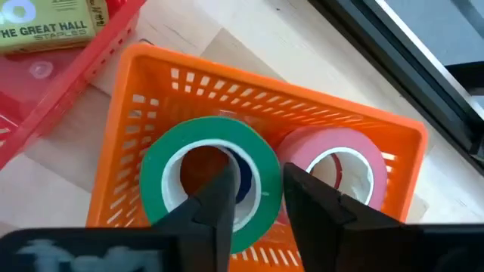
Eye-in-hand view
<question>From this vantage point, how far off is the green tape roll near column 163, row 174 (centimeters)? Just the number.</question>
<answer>10.0</answer>
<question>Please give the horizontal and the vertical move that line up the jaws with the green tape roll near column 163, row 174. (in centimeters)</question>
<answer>left: 4.2, up: 0.6</answer>
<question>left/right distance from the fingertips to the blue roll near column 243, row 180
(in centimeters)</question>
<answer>left: 0.9</answer>
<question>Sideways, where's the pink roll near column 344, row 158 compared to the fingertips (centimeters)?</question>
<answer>right: 4.6</answer>
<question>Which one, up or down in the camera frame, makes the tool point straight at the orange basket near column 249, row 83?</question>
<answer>up</answer>
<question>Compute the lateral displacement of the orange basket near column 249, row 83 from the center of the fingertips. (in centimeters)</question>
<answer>left: 0.7</answer>
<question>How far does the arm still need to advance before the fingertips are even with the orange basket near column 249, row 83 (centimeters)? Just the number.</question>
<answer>1.4</answer>
